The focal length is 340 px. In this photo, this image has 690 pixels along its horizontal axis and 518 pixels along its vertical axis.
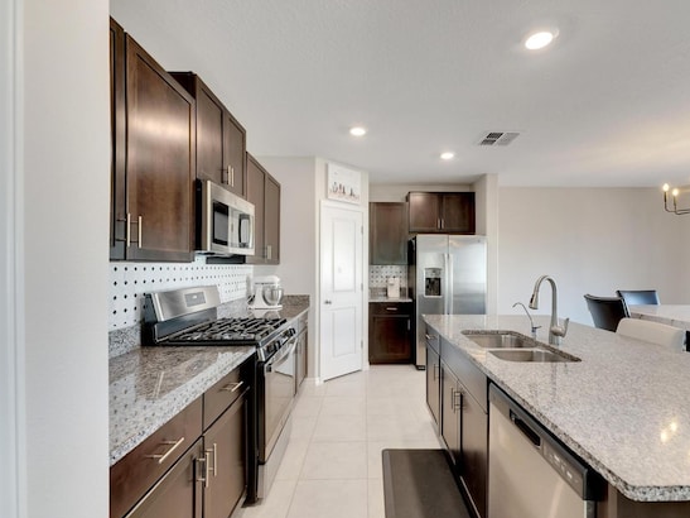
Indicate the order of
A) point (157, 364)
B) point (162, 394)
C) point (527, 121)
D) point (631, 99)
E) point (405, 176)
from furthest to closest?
point (405, 176) > point (527, 121) > point (631, 99) > point (157, 364) > point (162, 394)

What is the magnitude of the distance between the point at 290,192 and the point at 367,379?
2.34 meters

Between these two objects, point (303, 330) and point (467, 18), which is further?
point (303, 330)

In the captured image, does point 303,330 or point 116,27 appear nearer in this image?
point 116,27

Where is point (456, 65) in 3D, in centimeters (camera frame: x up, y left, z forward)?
(118, -68, 202)

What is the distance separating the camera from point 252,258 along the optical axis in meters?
2.90

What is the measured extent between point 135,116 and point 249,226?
1.12 m

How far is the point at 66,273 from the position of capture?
1.92 ft

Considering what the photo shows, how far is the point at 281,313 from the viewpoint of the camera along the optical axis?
3.08m

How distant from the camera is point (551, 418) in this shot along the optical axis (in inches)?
36.0

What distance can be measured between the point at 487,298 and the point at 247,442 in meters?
3.56

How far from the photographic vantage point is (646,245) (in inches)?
200

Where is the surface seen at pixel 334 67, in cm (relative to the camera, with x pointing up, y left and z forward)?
(118, 5, 210)

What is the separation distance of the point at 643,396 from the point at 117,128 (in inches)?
79.6

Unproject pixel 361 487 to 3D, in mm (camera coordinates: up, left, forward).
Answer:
(-1363, -106, 2019)

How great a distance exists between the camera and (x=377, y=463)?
2249 mm

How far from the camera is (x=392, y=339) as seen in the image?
4.52 meters

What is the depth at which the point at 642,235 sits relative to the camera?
5082mm

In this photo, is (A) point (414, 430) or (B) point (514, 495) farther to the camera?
(A) point (414, 430)

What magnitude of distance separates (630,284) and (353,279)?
455 centimetres

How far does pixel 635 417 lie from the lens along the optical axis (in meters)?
0.90

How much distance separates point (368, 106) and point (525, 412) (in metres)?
2.30

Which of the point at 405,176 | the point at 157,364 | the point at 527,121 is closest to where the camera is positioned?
the point at 157,364
